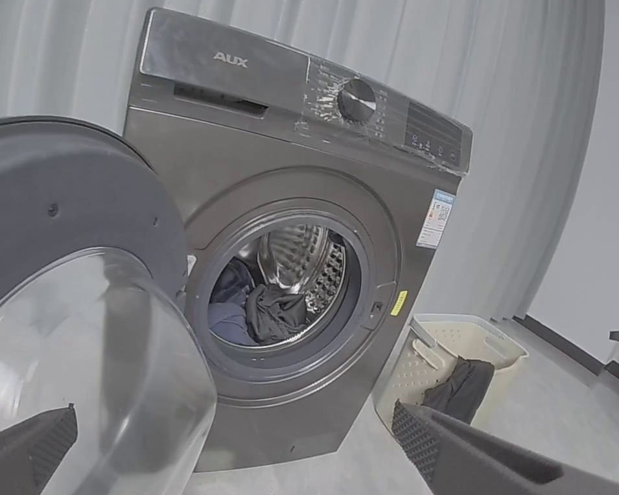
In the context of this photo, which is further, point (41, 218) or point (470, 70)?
point (470, 70)

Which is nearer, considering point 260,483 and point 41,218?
point 41,218

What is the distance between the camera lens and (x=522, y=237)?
198.8cm

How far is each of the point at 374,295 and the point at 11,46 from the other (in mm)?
1069

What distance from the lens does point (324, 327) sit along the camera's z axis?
2.303ft

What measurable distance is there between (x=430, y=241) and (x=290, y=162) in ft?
1.15

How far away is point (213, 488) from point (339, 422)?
33.5 centimetres

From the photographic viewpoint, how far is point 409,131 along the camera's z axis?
543mm

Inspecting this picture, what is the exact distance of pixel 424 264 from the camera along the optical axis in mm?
690

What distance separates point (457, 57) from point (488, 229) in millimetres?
920

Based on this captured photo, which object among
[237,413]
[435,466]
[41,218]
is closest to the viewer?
[435,466]

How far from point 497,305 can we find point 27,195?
2523 mm

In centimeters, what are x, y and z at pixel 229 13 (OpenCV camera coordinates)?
(-20.5, -69.7, 85.7)

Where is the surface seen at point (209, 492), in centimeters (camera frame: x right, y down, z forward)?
(-19.4, 54.7, 62.3)

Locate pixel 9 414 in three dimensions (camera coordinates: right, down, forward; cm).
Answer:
(-15.1, 9.2, 12.0)

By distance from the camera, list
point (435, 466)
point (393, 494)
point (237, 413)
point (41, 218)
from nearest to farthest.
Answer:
point (435, 466), point (41, 218), point (237, 413), point (393, 494)

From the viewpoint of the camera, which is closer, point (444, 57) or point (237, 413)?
point (237, 413)

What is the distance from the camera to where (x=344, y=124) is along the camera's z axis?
1.564 ft

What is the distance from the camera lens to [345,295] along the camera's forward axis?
68.2cm

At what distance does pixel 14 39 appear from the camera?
1.825ft

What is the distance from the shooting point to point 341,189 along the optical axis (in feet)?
1.77

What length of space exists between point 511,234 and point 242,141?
6.476 feet

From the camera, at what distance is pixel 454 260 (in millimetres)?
1737
